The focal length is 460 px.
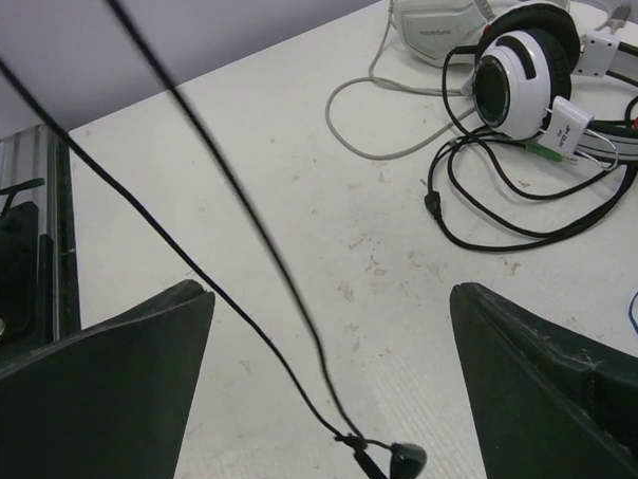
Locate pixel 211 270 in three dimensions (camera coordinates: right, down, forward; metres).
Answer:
(-0.100, 0.029, 0.435)

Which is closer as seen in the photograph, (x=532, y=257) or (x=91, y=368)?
(x=91, y=368)

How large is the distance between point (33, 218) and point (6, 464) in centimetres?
55.9

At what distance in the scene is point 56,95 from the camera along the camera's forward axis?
0.671m

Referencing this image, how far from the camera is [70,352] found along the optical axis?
89mm

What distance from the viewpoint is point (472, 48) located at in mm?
467

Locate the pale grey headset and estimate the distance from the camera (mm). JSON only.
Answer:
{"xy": [444, 10], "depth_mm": 499}

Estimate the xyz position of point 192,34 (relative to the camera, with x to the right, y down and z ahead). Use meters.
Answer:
(-0.187, -0.304, 0.684)

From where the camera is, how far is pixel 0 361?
0.417 m

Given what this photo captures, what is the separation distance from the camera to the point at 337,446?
1.004 ft

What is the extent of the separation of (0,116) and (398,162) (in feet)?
1.882

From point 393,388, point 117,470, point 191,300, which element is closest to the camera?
point 117,470

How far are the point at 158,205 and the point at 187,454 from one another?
27.9 cm

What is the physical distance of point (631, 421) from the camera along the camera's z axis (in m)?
0.059

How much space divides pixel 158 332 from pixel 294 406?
24.2 centimetres

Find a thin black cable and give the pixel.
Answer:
(228,174)

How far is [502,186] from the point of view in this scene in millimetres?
419

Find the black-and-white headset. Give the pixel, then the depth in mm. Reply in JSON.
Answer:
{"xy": [539, 73], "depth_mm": 376}

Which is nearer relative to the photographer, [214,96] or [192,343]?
[192,343]

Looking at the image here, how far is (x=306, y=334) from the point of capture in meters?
0.367
